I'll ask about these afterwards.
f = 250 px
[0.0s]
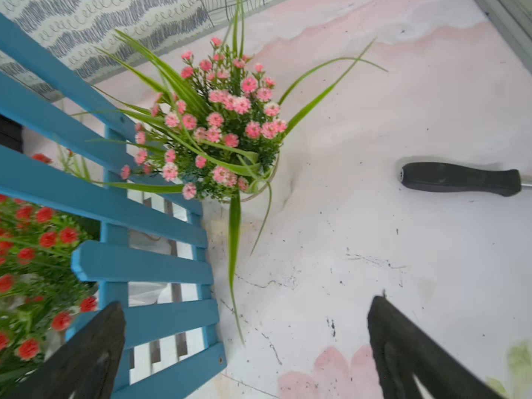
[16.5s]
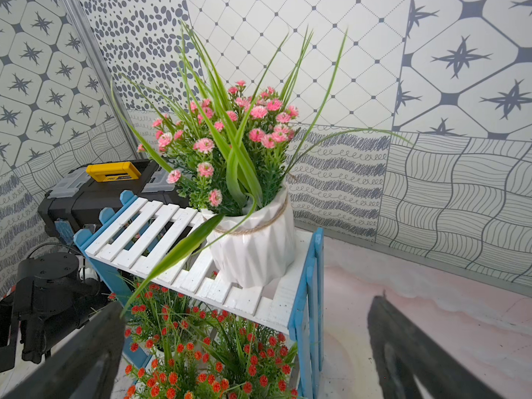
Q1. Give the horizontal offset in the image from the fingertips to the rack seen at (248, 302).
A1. 0.4cm right

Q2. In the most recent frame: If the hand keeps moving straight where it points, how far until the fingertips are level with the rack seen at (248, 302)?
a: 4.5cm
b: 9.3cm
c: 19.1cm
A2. b

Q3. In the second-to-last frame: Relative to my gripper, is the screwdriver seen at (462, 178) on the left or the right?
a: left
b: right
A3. b

